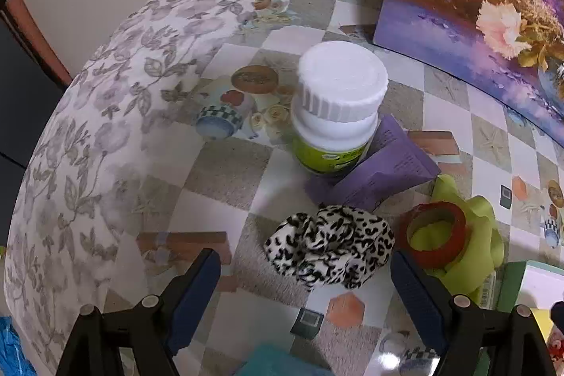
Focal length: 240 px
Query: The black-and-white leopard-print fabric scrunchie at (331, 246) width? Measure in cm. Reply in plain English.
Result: Width-wise, the black-and-white leopard-print fabric scrunchie at (331, 246) comes in at 5cm.
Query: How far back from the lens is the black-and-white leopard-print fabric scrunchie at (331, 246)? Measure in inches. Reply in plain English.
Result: The camera sees the black-and-white leopard-print fabric scrunchie at (331, 246) at a depth of 6in.
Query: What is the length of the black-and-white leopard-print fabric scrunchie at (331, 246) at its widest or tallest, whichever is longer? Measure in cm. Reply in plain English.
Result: The span of the black-and-white leopard-print fabric scrunchie at (331, 246) along its longest direction is 9cm.
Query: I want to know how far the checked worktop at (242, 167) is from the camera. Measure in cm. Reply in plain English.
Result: The distance between the lens and the checked worktop at (242, 167) is 21cm.
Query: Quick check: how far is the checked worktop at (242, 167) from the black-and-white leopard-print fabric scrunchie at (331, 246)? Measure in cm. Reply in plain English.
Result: The actual distance between the checked worktop at (242, 167) and the black-and-white leopard-print fabric scrunchie at (331, 246) is close to 11cm.
